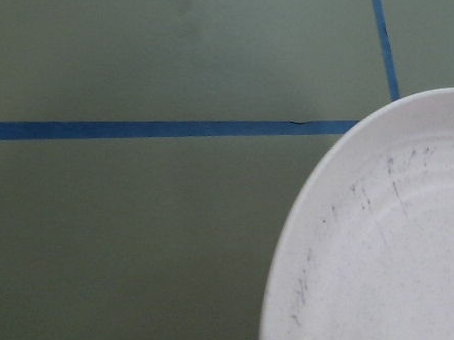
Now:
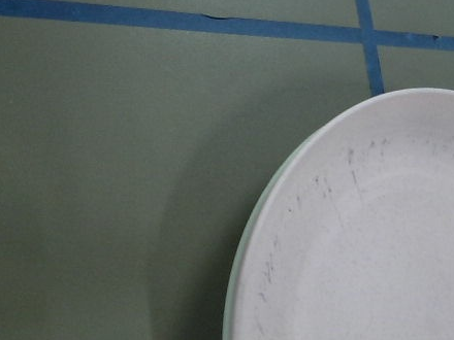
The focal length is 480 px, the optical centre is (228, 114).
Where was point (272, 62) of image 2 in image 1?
hidden
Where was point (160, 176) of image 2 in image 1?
[270, 248]
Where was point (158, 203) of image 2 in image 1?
hidden
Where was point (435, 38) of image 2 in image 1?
hidden
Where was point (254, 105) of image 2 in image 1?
hidden
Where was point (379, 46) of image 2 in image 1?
hidden
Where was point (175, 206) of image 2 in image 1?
hidden
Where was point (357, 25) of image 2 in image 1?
hidden
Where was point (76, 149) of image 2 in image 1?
[216, 233]
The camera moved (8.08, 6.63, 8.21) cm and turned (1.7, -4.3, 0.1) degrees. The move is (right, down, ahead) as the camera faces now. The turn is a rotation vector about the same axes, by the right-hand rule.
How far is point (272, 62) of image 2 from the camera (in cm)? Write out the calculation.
In image 1: hidden, so can't triangulate
Depth ≈ 25.5 cm
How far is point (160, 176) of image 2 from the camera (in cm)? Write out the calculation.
In image 1: (270, 248)
Lens distortion: small
Without the rotation = (270, 248) rotated by (-1.7, 4.3, -0.1) degrees = (307, 265)
Shift in x = 307 − 160 = 147 px
Pixels from centre = 307 − 228 = 79 px
Depth = (focal length × move right − pixels from centre × move ahead) / shift = (480 × 8.08 − 79 × 8.21) / 147 = (3878.4 − 648.59) / 147 = 3229.81 / 147 = 22.0 cm
